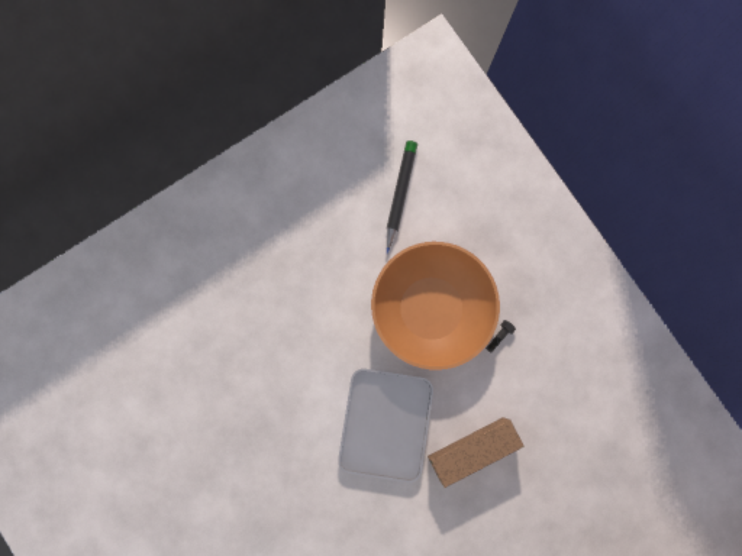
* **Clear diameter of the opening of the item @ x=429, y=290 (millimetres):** 138 mm
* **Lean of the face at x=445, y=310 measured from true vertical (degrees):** 90 degrees
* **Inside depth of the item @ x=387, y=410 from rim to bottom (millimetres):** 13 mm
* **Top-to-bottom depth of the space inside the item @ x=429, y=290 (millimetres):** 45 mm
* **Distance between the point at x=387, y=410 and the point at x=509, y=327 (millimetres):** 171 mm
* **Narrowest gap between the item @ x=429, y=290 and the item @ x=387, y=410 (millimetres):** 19 mm
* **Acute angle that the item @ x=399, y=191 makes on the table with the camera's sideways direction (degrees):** 77 degrees
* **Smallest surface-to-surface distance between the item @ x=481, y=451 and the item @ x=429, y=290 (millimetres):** 78 mm
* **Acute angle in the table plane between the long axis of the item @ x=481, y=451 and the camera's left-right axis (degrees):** 26 degrees
